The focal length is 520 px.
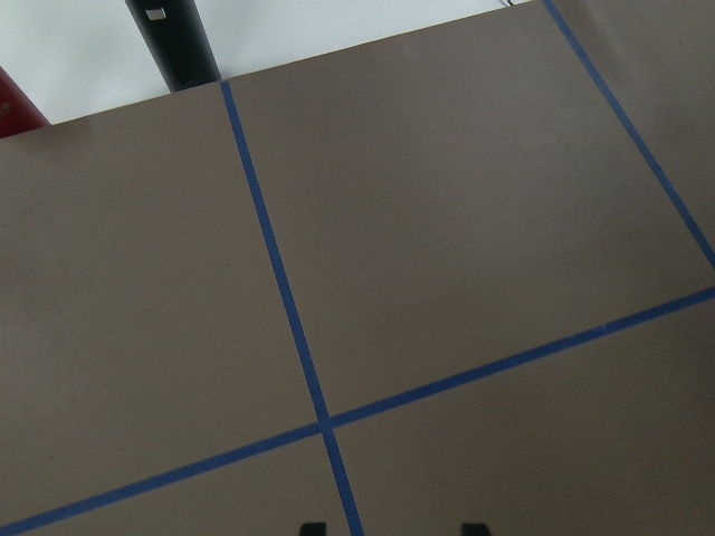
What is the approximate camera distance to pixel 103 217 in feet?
1.717

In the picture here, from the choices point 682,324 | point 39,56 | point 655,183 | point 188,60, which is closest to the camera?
point 682,324

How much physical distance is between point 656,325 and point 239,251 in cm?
39.7

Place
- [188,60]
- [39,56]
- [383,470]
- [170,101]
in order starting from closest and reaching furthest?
1. [383,470]
2. [170,101]
3. [188,60]
4. [39,56]

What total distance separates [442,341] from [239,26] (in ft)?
1.848

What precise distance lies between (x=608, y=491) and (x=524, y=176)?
30.2 cm

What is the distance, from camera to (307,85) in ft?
1.909

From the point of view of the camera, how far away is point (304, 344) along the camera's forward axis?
0.474 meters

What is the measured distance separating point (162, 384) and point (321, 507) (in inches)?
6.87

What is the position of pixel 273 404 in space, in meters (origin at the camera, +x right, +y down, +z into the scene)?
(-0.074, 0.117, 0.454)

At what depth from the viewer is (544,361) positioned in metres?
0.466

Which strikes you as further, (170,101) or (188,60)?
(188,60)

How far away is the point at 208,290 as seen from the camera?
19.42 inches

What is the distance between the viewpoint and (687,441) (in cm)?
43.9

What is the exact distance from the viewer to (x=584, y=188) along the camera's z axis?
0.530m

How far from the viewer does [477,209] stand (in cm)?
52.3

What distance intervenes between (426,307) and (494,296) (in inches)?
2.57

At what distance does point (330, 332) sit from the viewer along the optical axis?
0.478 meters

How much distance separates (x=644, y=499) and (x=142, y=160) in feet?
1.856

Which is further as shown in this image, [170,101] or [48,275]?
[170,101]

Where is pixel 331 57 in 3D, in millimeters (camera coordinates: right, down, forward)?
(-31, -246, 597)

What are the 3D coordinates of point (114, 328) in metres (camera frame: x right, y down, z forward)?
(-0.225, 0.054, 0.480)

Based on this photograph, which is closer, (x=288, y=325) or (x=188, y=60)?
(x=288, y=325)
